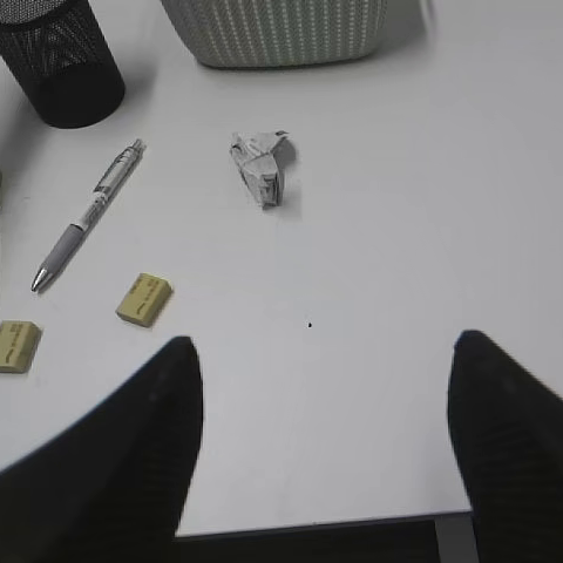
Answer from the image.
[INFO] the pen holder @ <51, 41> forward separation from fingertips along the gripper's axis (mm): 350
[INFO] depth of the yellow eraser @ <141, 305> (mm): 364
[INFO] L/R of the pen holder @ <51, 41> w.r.t. gripper: left
[INFO] the yellow eraser @ <141, 305> sideways correction (mm; use signs: + is left): 114
